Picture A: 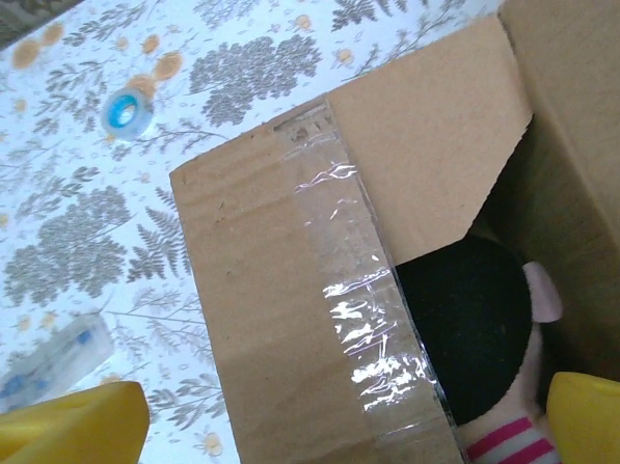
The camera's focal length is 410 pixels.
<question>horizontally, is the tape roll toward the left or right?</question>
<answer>left</answer>
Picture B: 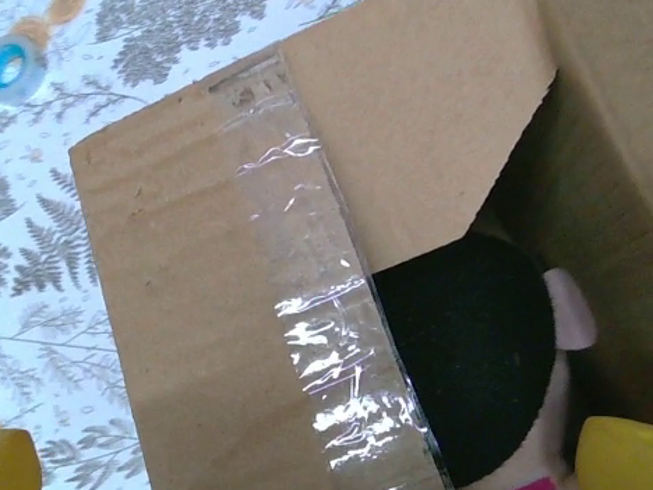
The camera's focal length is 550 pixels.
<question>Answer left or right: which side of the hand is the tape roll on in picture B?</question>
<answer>left</answer>
